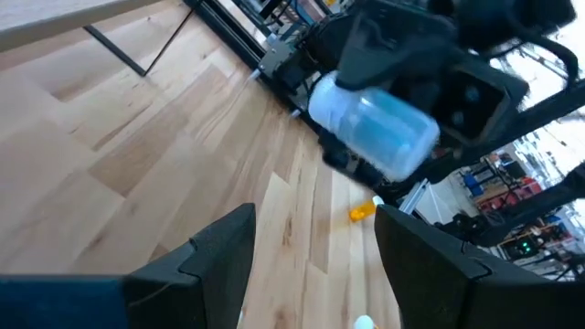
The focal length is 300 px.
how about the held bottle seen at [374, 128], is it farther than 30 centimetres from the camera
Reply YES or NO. NO
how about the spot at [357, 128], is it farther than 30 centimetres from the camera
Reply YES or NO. NO
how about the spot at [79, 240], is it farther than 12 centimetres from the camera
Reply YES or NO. YES
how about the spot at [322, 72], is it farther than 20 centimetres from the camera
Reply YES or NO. YES
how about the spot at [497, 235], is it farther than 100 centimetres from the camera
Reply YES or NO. NO
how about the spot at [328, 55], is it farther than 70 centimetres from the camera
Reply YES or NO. NO
